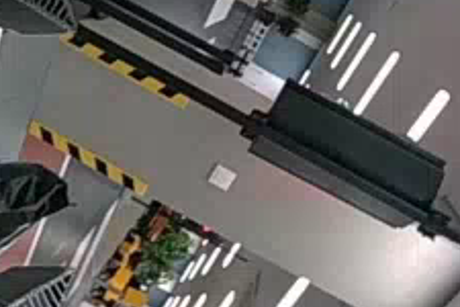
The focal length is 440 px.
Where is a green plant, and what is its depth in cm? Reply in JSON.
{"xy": [166, 250], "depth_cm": 861.9}
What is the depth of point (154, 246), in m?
8.574
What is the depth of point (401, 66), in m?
5.723
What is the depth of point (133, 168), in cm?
259.2
